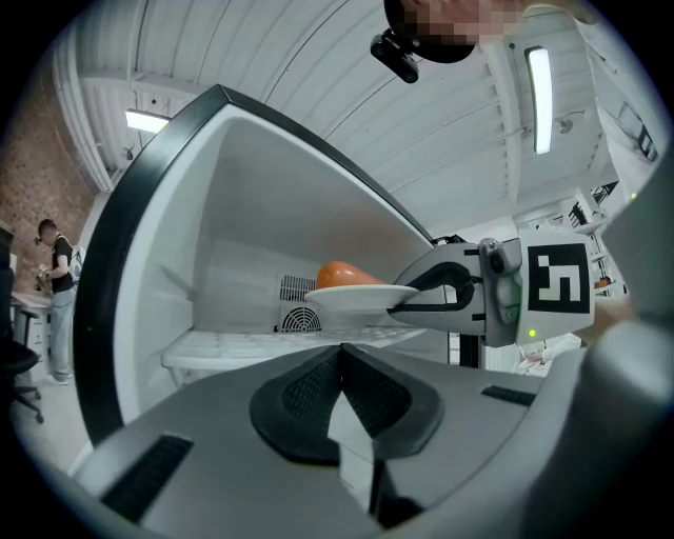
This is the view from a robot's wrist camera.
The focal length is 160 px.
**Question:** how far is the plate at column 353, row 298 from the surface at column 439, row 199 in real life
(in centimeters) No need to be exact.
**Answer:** 301

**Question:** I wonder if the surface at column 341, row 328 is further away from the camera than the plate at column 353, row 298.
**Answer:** yes

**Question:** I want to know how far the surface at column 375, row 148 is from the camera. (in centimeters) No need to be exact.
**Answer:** 157

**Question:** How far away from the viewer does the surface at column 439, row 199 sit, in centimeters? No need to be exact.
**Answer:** 232

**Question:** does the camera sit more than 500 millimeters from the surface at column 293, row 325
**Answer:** no

